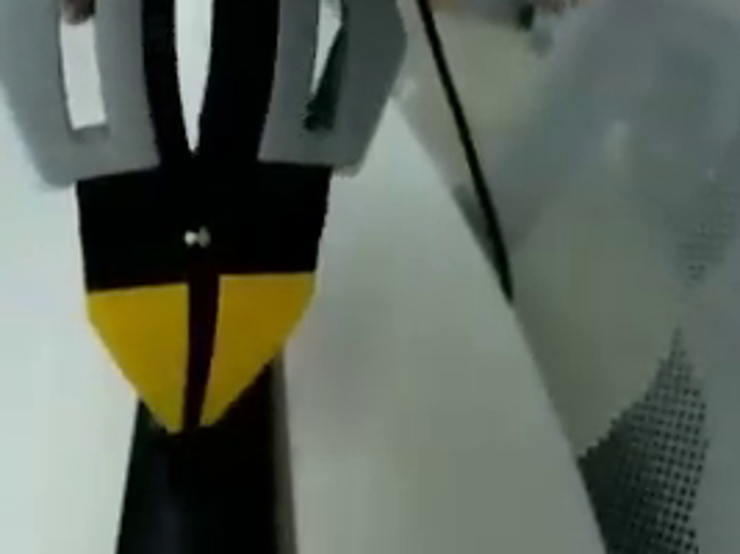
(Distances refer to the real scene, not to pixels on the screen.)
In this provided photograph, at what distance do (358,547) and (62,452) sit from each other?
0.305 ft

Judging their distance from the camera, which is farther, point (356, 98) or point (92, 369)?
point (92, 369)

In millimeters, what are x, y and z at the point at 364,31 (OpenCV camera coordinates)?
(1, -47, 108)

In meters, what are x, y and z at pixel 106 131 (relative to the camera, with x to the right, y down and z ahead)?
(-0.046, -0.027, 0.096)

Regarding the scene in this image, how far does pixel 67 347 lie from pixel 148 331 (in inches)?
3.61

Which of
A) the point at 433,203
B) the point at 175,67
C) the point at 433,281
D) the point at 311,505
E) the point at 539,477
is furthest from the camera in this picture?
the point at 433,203

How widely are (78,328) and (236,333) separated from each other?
0.334 ft

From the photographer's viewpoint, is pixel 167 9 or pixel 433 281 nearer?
pixel 167 9

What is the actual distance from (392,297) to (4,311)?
0.155 metres

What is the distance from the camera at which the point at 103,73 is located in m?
0.091

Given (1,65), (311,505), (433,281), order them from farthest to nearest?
1. (433,281)
2. (311,505)
3. (1,65)

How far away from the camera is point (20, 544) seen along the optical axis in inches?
5.01

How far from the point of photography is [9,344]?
182 millimetres

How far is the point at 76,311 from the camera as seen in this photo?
20.2 centimetres

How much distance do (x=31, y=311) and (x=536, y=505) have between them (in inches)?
7.64

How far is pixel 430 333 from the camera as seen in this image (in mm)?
227

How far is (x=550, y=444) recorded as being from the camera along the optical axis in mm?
193

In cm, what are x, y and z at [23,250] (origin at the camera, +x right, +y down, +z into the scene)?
(-14.9, -1.3, 22.5)

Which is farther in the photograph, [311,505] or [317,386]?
[317,386]

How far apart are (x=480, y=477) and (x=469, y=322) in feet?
0.241

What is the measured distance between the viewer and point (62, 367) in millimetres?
180

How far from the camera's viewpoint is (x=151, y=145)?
0.101 meters

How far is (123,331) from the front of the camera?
11.6 centimetres
